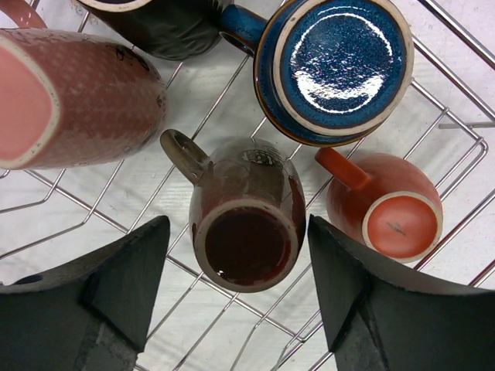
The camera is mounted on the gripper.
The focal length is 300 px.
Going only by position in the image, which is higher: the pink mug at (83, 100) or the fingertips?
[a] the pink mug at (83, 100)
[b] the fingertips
[a] the pink mug at (83, 100)
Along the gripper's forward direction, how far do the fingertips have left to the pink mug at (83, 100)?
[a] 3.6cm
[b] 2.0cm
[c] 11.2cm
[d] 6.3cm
[b] 2.0cm
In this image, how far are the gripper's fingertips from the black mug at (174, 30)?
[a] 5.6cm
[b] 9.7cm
[b] 9.7cm
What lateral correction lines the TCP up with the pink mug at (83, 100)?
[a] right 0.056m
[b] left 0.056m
[b] left 0.056m
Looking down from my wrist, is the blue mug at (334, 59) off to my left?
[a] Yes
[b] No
[b] No
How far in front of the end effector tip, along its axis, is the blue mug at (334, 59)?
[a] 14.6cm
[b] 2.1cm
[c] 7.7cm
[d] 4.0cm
[b] 2.1cm
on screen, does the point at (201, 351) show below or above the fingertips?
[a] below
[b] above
[a] below
